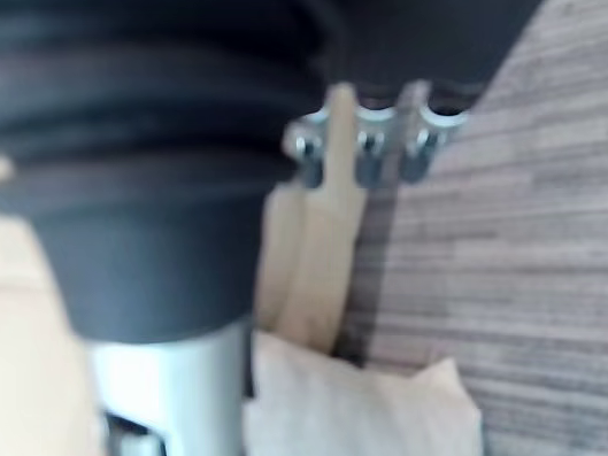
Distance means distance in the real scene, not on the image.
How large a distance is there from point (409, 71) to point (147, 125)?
0.172ft

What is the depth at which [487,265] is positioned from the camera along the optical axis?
0.537 m

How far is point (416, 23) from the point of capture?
0.194 feet

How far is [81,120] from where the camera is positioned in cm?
4.1

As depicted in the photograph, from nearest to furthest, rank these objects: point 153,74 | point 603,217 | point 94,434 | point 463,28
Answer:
point 153,74, point 463,28, point 94,434, point 603,217

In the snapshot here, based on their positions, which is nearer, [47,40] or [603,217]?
[47,40]

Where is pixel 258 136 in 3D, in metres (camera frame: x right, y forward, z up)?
(-0.006, 0.049, 0.012)

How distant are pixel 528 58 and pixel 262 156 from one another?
863 mm

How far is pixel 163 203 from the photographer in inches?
1.71

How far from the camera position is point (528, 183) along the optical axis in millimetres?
572

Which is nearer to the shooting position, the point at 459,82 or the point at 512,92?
the point at 459,82

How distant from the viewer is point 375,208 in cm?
72.6

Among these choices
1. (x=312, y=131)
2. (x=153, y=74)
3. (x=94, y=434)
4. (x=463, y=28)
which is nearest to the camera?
(x=153, y=74)

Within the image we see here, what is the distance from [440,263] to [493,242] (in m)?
0.087

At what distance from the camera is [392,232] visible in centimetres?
67.1

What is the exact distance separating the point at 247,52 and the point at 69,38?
1.9 centimetres

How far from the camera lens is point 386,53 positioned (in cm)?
6.4

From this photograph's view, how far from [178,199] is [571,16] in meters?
0.944

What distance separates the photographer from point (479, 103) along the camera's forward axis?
71.6cm

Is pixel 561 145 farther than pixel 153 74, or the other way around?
pixel 561 145

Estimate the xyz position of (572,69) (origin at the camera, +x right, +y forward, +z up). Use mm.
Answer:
(487, 635, 287)

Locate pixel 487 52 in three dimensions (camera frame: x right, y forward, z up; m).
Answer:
(0.038, 0.074, 0.036)

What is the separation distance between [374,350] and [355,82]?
0.556 metres
